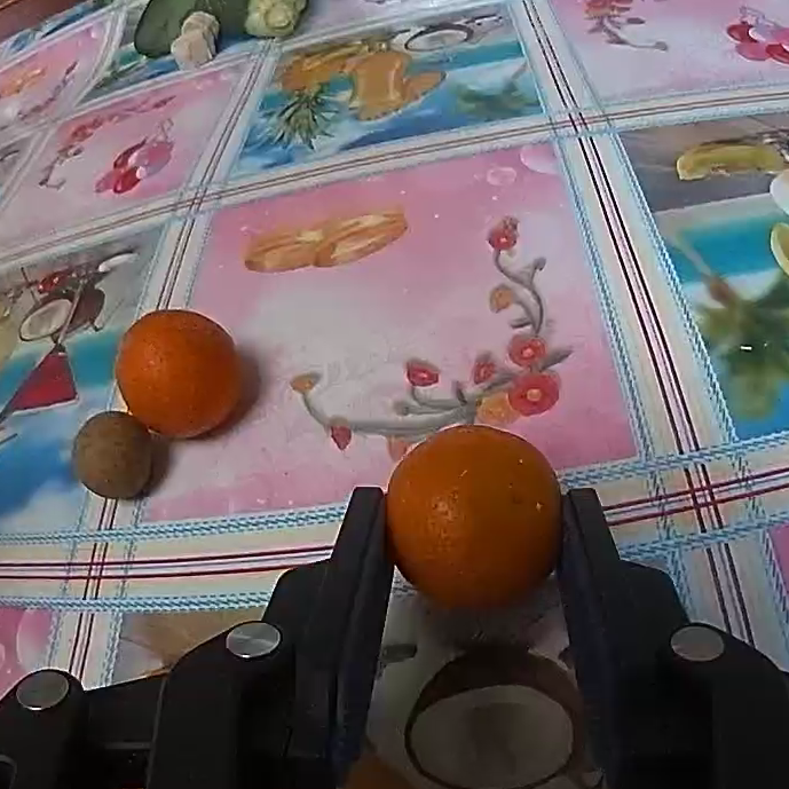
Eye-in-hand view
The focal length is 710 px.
**Question:** Please tell me whether the orange near (474, 500) or the small brown round fruit near (112, 454) is farther from the camera.
**Answer:** the small brown round fruit

**Question:** Find the true width of the orange near (474, 500). Use metres.
**Answer:** approx. 0.028 meters

**Question:** I want to know how far the orange near (474, 500) is from the small brown round fruit near (112, 454). Use metres.
**Answer:** approx. 0.100 meters

